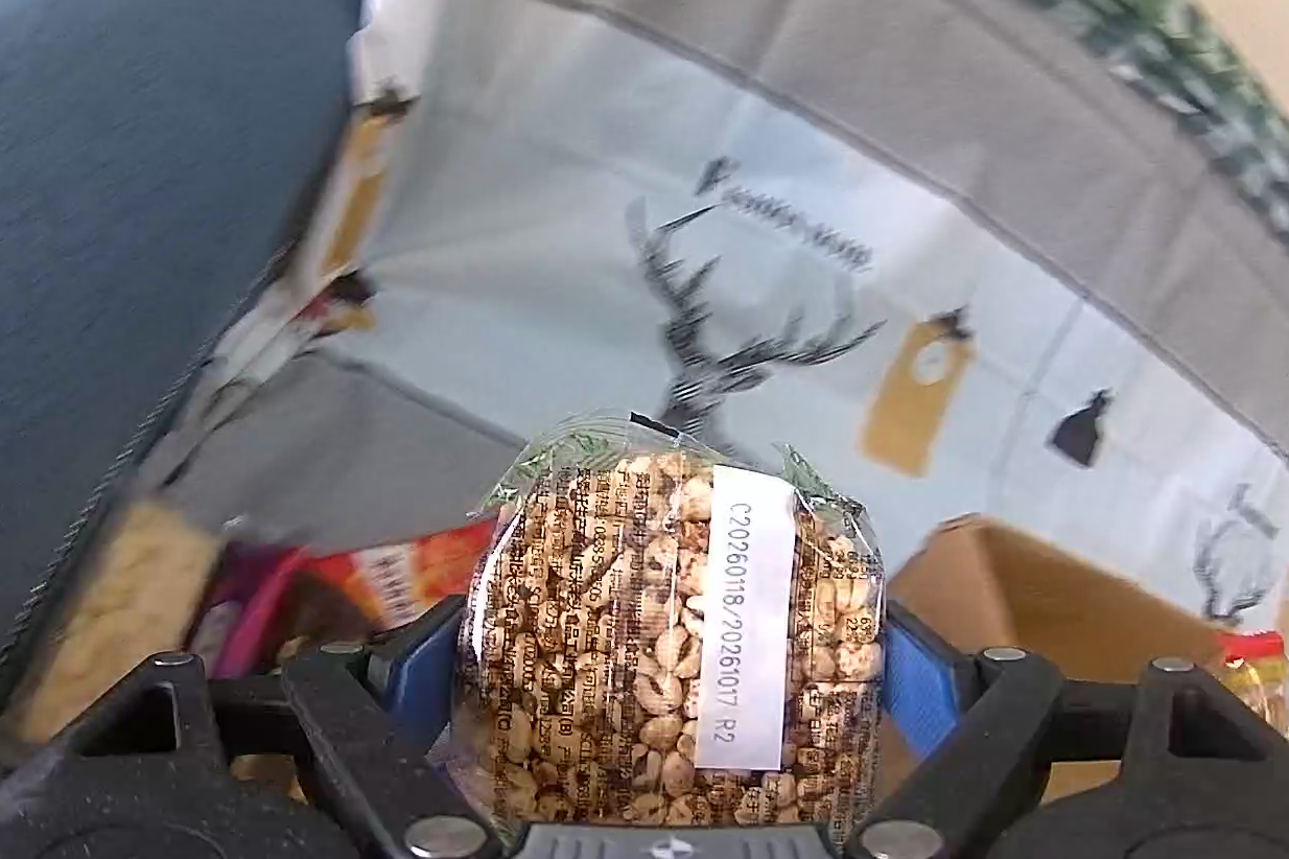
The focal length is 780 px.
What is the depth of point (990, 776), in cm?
6.9
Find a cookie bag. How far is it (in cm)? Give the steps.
Location: (673, 652)
Endpoints: (466, 614), (880, 635)
Apparent size = sqrt((880 - 466)^2 + (635 - 614)^2) = 415 px
True size ≈ 6.9 cm
Depth = focal length * true size / apparent size = 780 * 6.9 / 415 = 13.0 cm
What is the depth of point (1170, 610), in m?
0.37
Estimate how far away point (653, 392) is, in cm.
49.4
